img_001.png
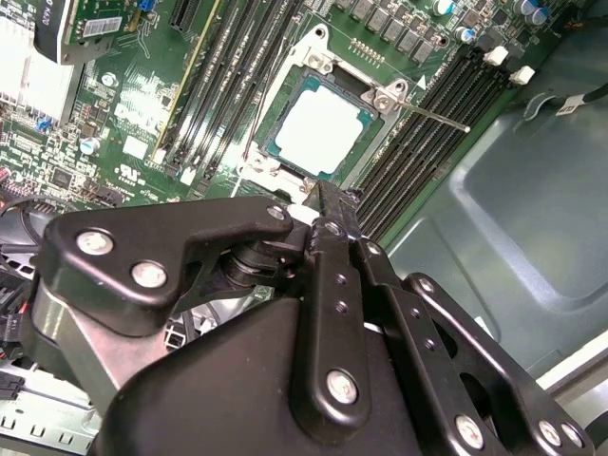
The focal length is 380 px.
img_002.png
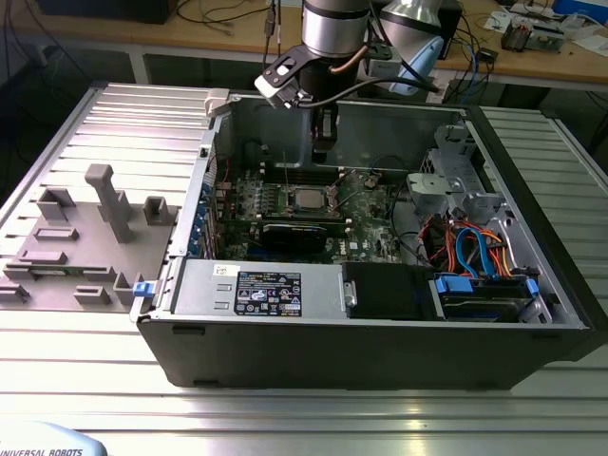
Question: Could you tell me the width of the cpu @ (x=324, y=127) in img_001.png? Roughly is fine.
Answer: 4 centimeters

